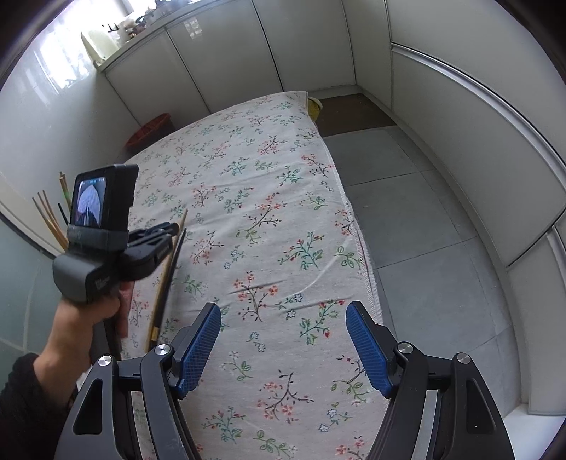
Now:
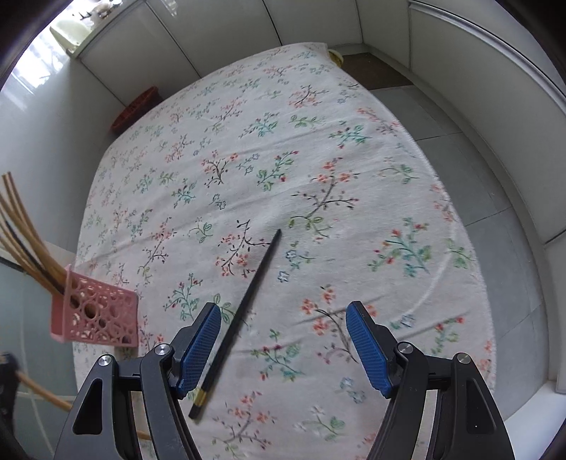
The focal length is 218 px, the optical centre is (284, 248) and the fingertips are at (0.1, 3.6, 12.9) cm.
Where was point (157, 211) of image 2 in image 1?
[158, 221]
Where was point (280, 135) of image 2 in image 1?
[246, 175]
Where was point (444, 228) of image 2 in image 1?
[338, 239]
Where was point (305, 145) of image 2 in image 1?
[259, 183]
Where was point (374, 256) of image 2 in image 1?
[282, 255]
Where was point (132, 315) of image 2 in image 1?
[129, 290]
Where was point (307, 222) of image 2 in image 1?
[247, 234]
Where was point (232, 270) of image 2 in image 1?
[199, 260]
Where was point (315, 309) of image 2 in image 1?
[241, 285]
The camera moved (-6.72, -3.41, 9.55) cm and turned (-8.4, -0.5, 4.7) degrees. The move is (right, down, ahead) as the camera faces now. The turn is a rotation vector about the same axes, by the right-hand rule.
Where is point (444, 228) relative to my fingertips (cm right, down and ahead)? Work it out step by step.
Match in image 1: (338, 239)
Lens distortion: too large to triangulate
Depth ≈ 13.9 cm
Right of the camera ≈ 12.7 cm
Down from the camera ≈ -1.6 cm
From the fingertips = (right, down, depth) − fingertips = (12.7, -1.6, 13.9) − (0.1, 3.6, 12.9) = (12.6, -5.2, 1.0) cm
Would the fingertips close on that exact spot? no
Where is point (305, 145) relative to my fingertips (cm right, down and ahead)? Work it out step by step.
Match in image 1: (259, 183)
Lens distortion: too large to triangulate
Depth ≈ 20.6 cm
Right of the camera ≈ 2.2 cm
Down from the camera ≈ -10.6 cm
From the fingertips = (right, down, depth) − fingertips = (2.2, -10.6, 20.6) − (0.1, 3.6, 12.9) = (2.1, -14.2, 7.7) cm
Would the fingertips close on that exact spot? no
